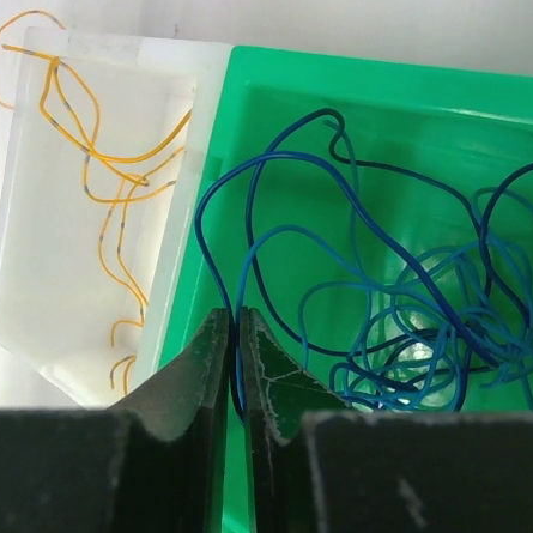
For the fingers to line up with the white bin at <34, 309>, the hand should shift 107 millimeters to the left.
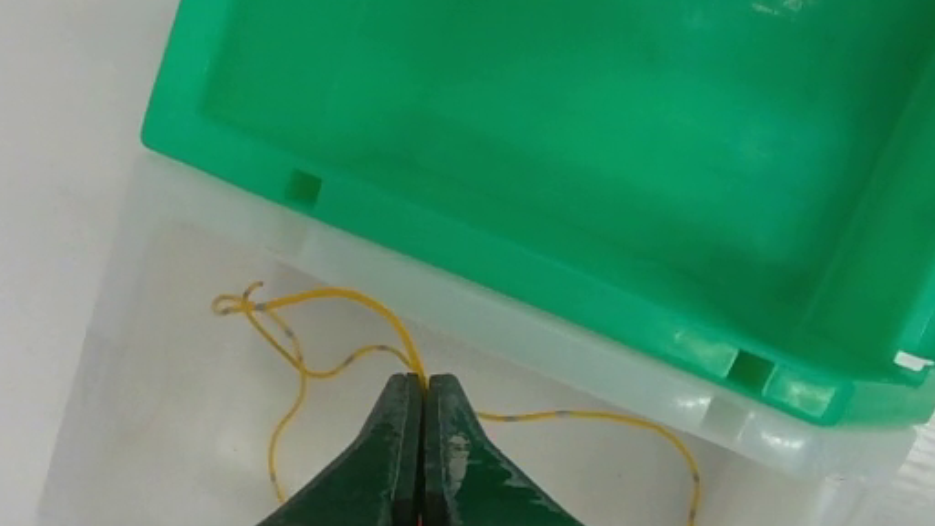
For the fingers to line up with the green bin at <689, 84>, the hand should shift 69 millimeters to the right.
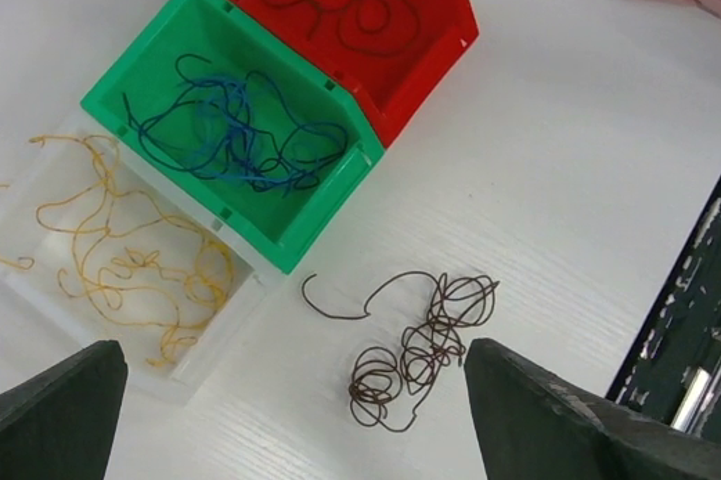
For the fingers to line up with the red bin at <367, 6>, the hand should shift 58 millimeters to the right.
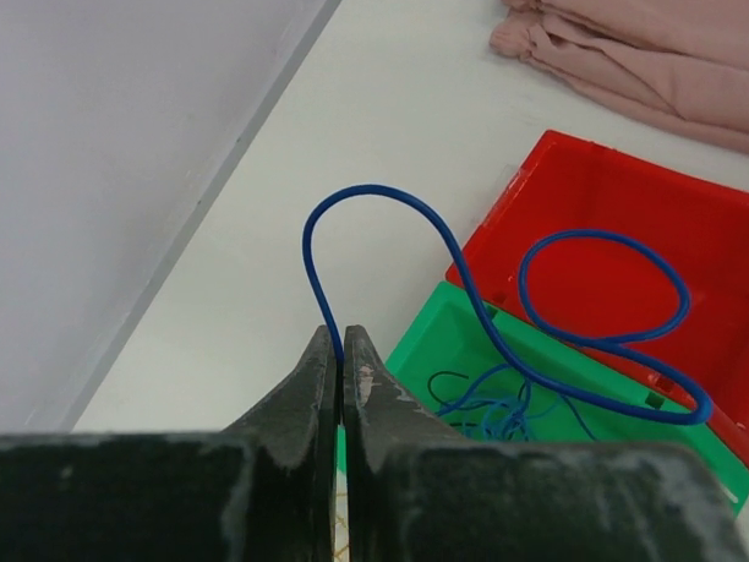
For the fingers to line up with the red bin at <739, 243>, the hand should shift 221 millimeters to the right.
